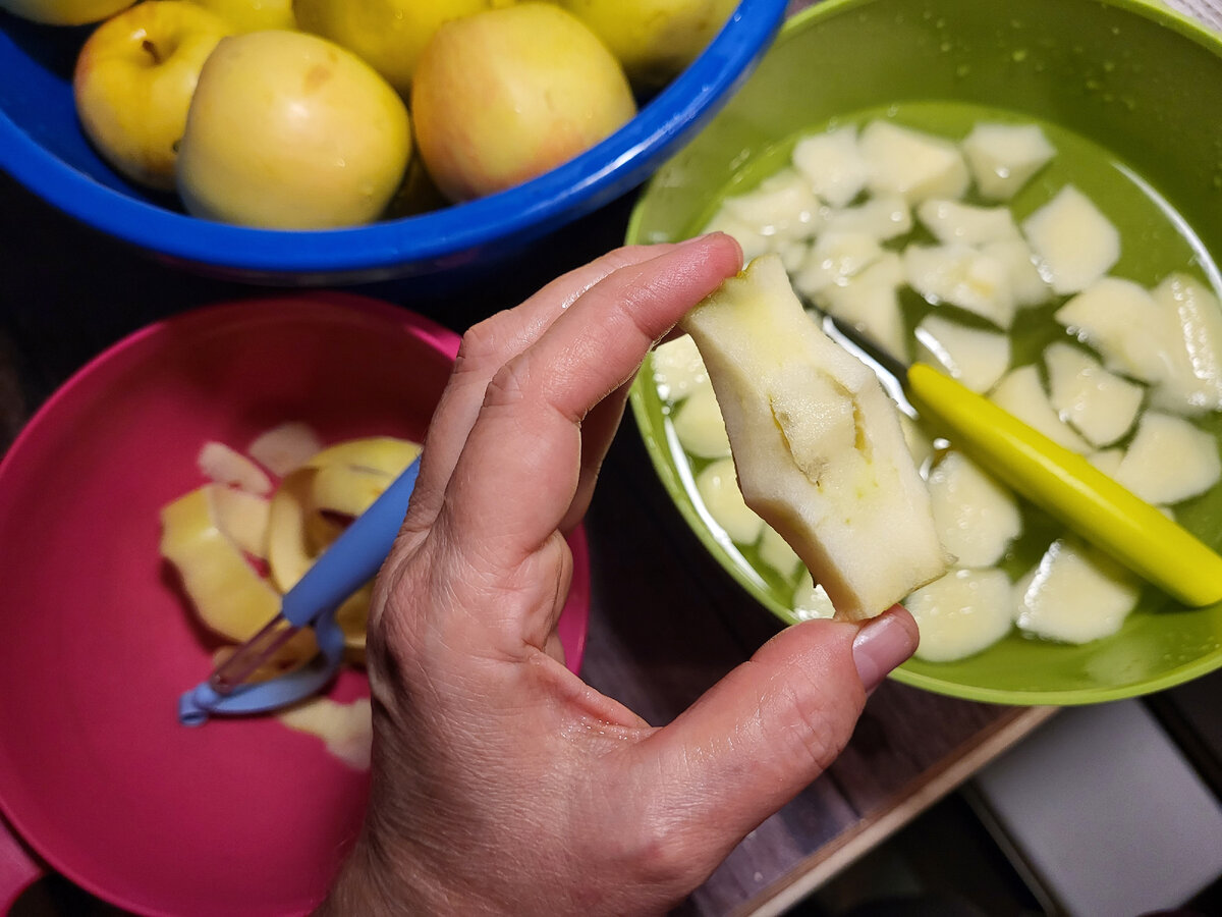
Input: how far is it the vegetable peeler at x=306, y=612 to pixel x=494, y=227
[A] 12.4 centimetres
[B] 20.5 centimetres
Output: A
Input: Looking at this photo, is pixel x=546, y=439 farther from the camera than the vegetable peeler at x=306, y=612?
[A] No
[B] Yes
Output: A
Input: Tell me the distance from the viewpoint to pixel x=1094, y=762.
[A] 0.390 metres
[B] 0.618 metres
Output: A
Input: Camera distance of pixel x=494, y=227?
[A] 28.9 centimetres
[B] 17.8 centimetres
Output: A
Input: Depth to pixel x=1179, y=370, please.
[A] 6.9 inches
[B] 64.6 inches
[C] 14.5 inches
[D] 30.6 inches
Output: C
